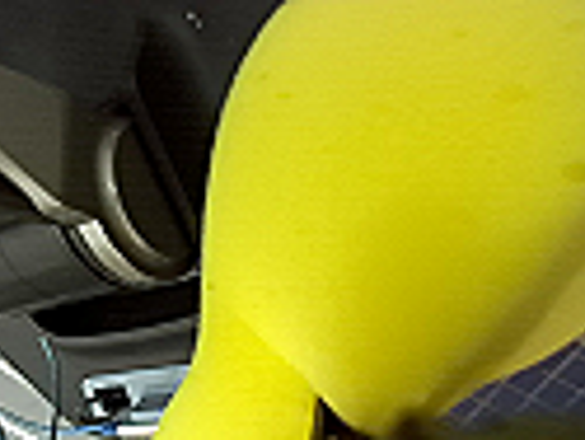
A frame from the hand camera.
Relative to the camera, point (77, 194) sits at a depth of 237 millimetres.
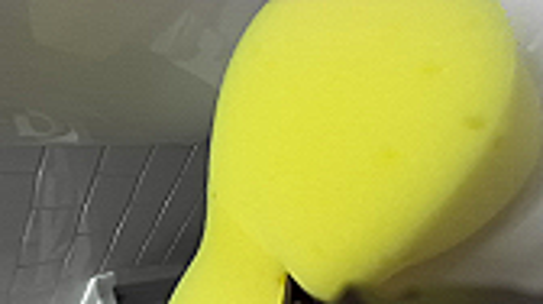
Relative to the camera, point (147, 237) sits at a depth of 695 millimetres.
